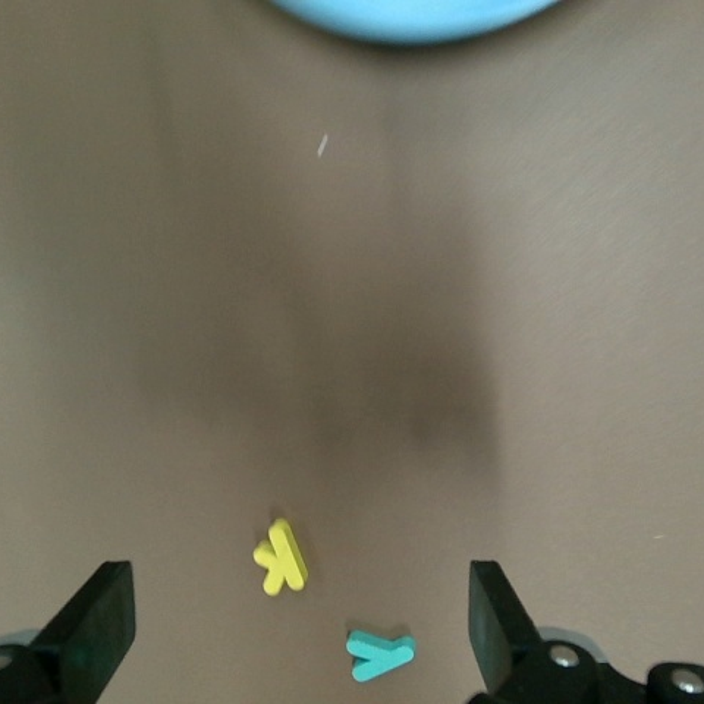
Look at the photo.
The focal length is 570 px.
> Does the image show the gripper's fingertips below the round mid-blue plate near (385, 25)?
Yes.
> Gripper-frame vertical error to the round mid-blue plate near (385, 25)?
The gripper should go 17.7 centimetres up.
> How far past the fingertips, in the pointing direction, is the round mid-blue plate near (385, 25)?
Roughly 5.2 centimetres ahead of the tips.
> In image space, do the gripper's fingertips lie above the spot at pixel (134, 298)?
No.
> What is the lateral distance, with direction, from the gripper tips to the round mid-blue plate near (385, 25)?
I'd say 2.7 centimetres to the right.
